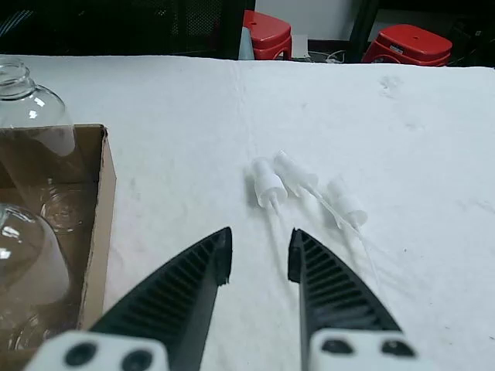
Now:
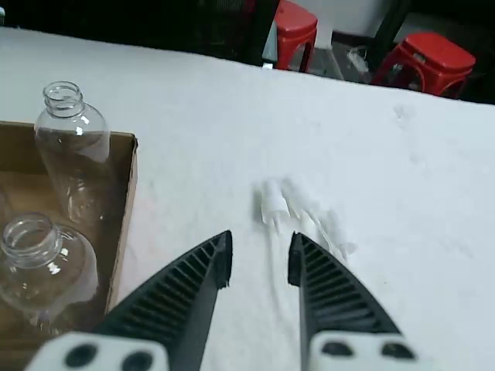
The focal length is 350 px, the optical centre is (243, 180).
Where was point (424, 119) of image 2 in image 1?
[413, 87]
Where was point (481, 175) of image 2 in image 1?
[484, 132]
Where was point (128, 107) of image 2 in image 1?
[101, 113]
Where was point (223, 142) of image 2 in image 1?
[207, 133]
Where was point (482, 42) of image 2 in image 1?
[456, 27]
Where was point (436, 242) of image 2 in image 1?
[452, 202]
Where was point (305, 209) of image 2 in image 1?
[303, 184]
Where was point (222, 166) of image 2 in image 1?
[208, 156]
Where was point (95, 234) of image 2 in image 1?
[73, 241]
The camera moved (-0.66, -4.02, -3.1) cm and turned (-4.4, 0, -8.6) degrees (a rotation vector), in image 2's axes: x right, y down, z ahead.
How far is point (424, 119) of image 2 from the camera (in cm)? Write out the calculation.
Same point in image 1: (413, 87)
Lens distortion: small
With the camera's turn undone = (413, 87) rotated by (4.4, 0, 8.6) degrees = (431, 85)
Parallax in y = 85 − 119 = -34 px
Pixels from centre = 85 − 180 = -95 px
Depth = (focal length × move down − pixels from centre × move ahead) / parallax = (350 × (-4.02) − (-95) × (-3.1)) / (-34) = (-1407 − 294.5) / (-34) = -1701.5 / (-34) = 50.0 cm
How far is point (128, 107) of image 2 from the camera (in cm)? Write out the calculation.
Same point in image 1: (101, 113)
Lens distortion: small
With the camera's turn undone = (101, 113) rotated by (4.4, 0, 8.6) degrees = (112, 64)
Parallax in y = 64 − 107 = -43 px
Pixels from centre = 64 − 180 = -116 px
Depth = (focal length × move down − pixels from centre × move ahead) / parallax = (350 × (-4.02) − (-116) × (-3.1)) / (-43) = (-1407 − 359.6) / (-43) = -1766.6 / (-43) = 41.1 cm
